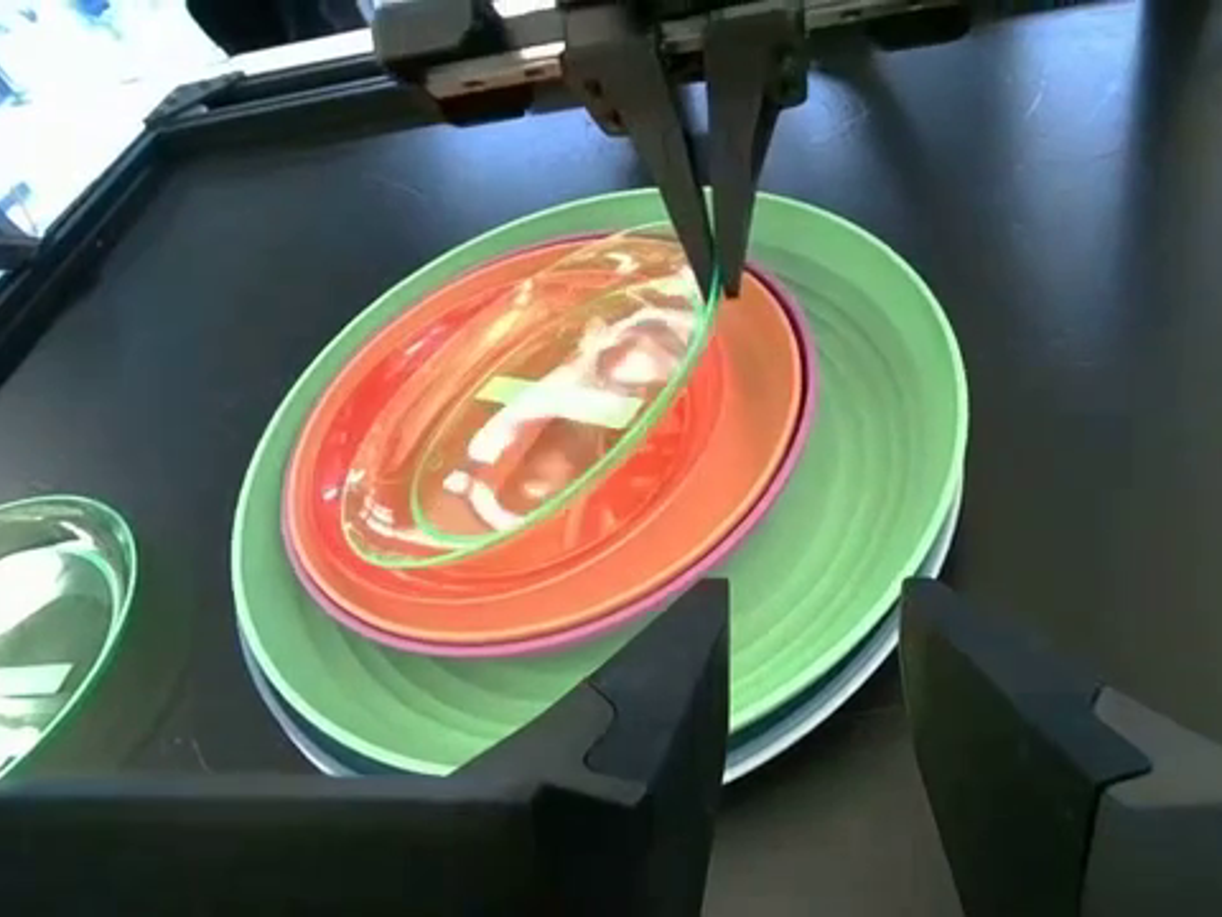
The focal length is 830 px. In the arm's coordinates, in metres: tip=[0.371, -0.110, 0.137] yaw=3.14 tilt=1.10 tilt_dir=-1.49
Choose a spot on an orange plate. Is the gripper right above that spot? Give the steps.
Orange plate: pixel (324, 510)
Where the gripper would land: (862, 906)
Error right in the image ≈ -0.172 m
Error up in the image ≈ 0.121 m
Image right, in the arm's axes = (cos(yaw), sin(yaw)) = (cos(3.14), sin(3.14)) = (-1.000, 0.002)
Image up, in the arm's axes = (-sin(yaw), cos(yaw)) = (-0.002, -1.000)
Move = error right × image right + error up × image up = -0.172 × (-1.000, 0.002) + 0.121 × (-0.002, -1.000) = (0.172, -0.121) m
Target = tip + move = (0.371, -0.110) + (0.172, -0.121) = (0.543, -0.231) m
Distance to move = √(0.172² + (-0.121)²) = 0.210 m
Lined up (within 0.02 m)? 0.210 ≥ 0.02, so no
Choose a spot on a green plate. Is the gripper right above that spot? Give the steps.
Green plate: pixel (869, 408)
Where the gripper would land: (862, 906)
Error right in the image ≈ 0.019 m
Error up in the image ≈ 0.149 m
Image right, in the arm's axes = (cos(yaw), sin(yaw)) = (cos(3.14), sin(3.14)) = (-1.000, 0.002)
Image up, in the arm's axes = (-sin(yaw), cos(yaw)) = (-0.002, -1.000)
Move = error right × image right + error up × image up = 0.019 × (-1.000, 0.002) + 0.149 × (-0.002, -1.000) = (-0.019, -0.149) m
Target = tip + move = (0.371, -0.110) + (-0.019, -0.149) = (0.352, -0.259) m
Distance to move = √((-0.019)² + (-0.149)²) = 0.150 m
Lined up (within 0.02 m)? 0.150 ≥ 0.02, so no
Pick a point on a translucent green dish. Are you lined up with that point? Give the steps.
Translucent green dish: pixel (551, 383)
Where the gripper would land: (862, 906)
Error right in the image ≈ -0.098 m
Error up in the image ≈ 0.174 m
Image right, in the arm's axes = (cos(yaw), sin(yaw)) = (cos(3.14), sin(3.14)) = (-1.000, 0.002)
Image up, in the arm's axes = (-sin(yaw), cos(yaw)) = (-0.002, -1.000)
Move = error right × image right + error up × image up = -0.098 × (-1.000, 0.002) + 0.174 × (-0.002, -1.000) = (0.098, -0.174) m
Target = tip + move = (0.371, -0.110) + (0.098, -0.174) = (0.469, -0.284) m
Distance to move = √(0.098² + (-0.174)²) = 0.200 m
Lined up (within 0.02 m)? 0.200 ≥ 0.02, so no
